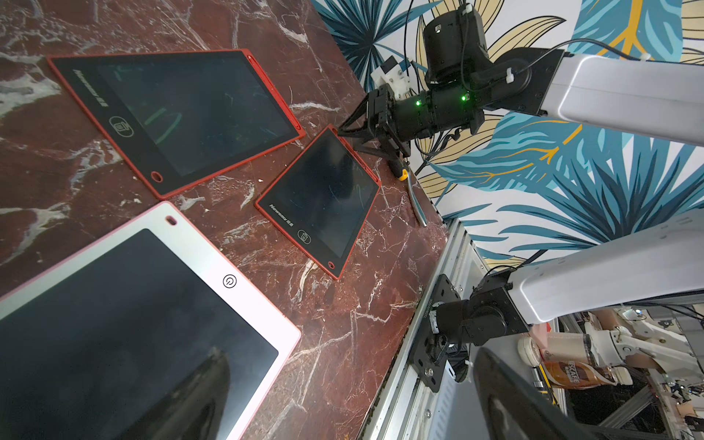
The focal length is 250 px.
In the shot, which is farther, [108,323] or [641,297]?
[641,297]

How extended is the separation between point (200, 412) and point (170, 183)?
0.753 ft

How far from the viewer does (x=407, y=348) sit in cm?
38.1

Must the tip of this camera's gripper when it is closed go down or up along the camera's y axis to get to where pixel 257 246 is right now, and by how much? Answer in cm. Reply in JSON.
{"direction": "up", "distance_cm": 2.1}

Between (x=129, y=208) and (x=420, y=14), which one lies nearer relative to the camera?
(x=129, y=208)

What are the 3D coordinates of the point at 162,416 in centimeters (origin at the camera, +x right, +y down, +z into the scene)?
(-4.9, 4.8, 6.4)

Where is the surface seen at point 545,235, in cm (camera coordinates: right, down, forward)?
(46.0, 3.5, 58.1)

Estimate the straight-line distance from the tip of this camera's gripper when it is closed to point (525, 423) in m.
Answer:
0.055

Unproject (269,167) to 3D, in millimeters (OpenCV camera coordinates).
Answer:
(-110, -65, 330)

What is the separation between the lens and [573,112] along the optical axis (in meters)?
0.254

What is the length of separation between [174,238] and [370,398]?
0.284 m

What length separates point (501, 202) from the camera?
59.9cm

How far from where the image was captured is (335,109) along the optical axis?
47.5 centimetres

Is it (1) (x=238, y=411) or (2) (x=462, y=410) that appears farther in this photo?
(2) (x=462, y=410)

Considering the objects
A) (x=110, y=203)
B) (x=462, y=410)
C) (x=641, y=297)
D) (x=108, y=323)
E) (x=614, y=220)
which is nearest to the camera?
(x=108, y=323)

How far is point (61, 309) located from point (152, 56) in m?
0.252

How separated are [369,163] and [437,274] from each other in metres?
0.255

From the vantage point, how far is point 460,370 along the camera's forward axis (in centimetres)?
43.5

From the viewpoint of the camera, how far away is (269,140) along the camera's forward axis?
341mm

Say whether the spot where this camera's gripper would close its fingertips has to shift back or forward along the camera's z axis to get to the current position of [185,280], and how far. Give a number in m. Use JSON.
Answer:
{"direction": "forward", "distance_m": 0.129}

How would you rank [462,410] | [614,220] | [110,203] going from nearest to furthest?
[110,203], [462,410], [614,220]

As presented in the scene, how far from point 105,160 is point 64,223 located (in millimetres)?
60

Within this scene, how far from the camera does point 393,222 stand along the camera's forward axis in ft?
1.555

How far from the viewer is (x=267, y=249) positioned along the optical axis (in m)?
0.289

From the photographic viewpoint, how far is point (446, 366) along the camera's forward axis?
42.2 cm

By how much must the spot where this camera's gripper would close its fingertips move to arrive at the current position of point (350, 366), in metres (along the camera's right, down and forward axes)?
(-0.001, 0.121, 0.212)

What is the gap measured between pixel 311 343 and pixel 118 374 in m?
0.165
